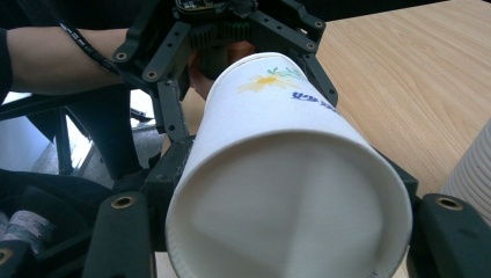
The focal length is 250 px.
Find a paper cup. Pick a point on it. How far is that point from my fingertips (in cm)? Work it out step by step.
Where the fingertips would meet: pixel (264, 153), depth ≈ 11.2 cm
Paper cup: pixel (291, 207), depth ≈ 6.5 cm
Forward = object depth - fingertip depth = 6.5 - 11.2 = -4.7 cm
Right of the fingertips ≈ 0.3 cm
Down from the fingertips ≈ 1.1 cm
Straight-line distance = √(forward² + right² + down²) = √((-4.7)² + 0.3² + 1.1²) = 4.8 cm
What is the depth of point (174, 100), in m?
0.121
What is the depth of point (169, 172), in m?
0.077
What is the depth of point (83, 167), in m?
1.239
